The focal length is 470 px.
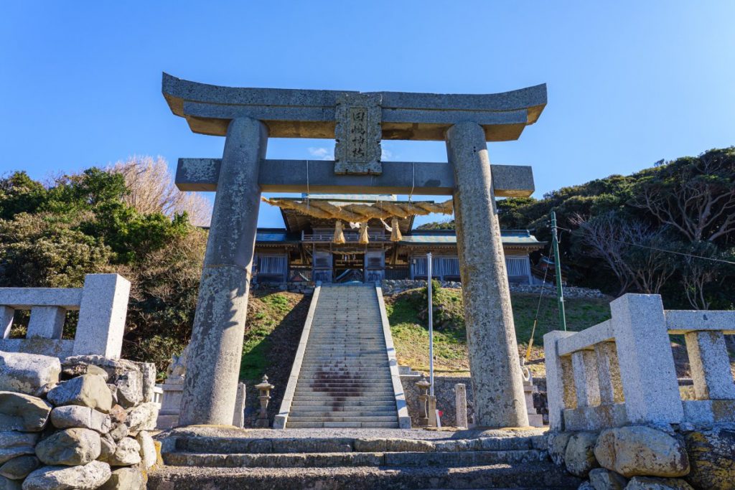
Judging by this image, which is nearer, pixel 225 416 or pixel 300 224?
pixel 225 416

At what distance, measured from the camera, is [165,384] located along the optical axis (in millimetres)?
10531

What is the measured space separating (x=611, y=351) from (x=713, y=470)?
114 cm

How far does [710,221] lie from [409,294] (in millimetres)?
18276

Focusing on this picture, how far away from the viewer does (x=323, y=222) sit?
3061 centimetres

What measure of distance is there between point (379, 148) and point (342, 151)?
60 cm

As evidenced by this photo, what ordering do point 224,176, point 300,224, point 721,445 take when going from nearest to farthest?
point 721,445 < point 224,176 < point 300,224

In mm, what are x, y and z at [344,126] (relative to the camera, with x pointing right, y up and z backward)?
(-391, 1983, -7941)

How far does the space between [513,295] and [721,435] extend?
25.3 meters

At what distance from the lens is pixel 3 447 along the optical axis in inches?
116

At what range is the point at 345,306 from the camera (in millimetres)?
21953

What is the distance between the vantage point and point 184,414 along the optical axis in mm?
5891

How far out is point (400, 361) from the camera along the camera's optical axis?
746 inches

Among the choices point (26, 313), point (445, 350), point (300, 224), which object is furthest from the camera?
point (300, 224)

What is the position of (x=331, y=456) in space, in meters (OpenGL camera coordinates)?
(-0.33, -1.94, -4.34)

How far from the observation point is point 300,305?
25156mm

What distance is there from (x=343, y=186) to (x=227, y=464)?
4.59 m

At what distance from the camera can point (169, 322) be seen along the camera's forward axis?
18547 mm

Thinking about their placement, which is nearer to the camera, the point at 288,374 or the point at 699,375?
the point at 699,375

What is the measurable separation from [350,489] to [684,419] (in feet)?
8.36

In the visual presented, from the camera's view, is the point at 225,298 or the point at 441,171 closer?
the point at 225,298

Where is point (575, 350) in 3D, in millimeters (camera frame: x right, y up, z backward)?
(1958, -994, -4469)

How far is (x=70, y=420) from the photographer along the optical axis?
121 inches
